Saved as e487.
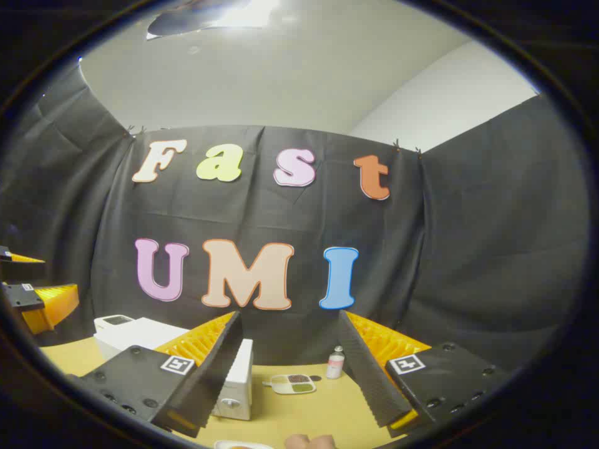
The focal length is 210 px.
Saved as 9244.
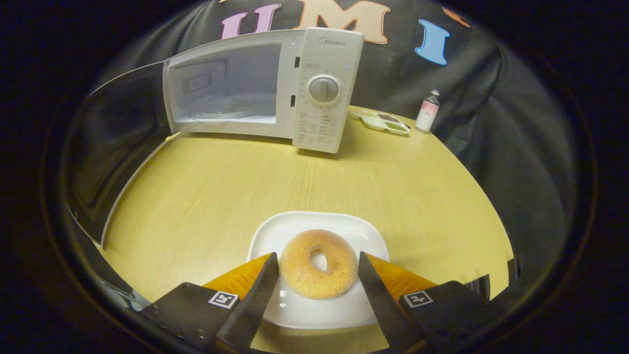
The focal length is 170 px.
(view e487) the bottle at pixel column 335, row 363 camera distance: 58.0 centimetres
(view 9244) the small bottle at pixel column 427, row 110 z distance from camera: 45.6 centimetres
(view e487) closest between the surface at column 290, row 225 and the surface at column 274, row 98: the surface at column 290, row 225
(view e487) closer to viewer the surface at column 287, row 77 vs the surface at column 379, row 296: the surface at column 379, row 296
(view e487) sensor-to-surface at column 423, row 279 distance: 77.2 centimetres
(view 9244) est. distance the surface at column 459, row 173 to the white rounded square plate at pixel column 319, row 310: 47.9 centimetres
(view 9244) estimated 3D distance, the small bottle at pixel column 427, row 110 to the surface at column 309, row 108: 47.7 centimetres
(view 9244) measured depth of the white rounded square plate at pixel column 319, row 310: 11.1 centimetres
